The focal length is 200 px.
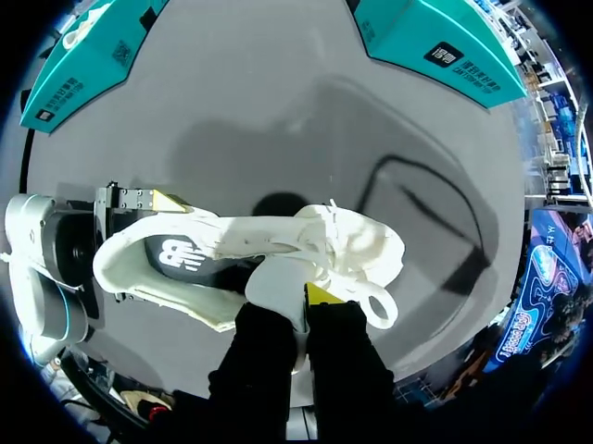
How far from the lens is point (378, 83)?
22.3 cm

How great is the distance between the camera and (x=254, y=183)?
0.211 m

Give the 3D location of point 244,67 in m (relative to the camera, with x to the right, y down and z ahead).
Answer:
(-0.074, -0.191, 0.199)

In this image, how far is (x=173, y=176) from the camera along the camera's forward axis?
197 mm

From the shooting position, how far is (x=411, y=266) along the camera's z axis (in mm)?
244

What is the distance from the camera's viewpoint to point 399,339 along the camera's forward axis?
0.827 feet

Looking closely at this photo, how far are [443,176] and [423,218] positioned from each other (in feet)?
0.264

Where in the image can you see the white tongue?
[275,281]

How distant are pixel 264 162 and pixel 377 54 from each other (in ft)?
0.786

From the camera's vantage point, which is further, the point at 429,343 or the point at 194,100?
the point at 429,343

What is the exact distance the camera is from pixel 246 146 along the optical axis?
0.680 feet

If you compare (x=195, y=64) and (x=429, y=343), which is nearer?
(x=195, y=64)

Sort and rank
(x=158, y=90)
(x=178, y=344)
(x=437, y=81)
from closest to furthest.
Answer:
(x=158, y=90), (x=178, y=344), (x=437, y=81)

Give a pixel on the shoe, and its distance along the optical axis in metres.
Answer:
(232, 249), 0.156 metres

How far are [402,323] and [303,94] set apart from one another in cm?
36.5

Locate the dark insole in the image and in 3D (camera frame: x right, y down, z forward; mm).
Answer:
(176,256), at (-123, 43, 163)

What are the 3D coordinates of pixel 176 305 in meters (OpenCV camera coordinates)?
(-0.105, 0.079, 0.128)

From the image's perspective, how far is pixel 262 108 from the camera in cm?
20.7

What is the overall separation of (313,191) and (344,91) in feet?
0.464

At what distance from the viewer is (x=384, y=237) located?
0.179m
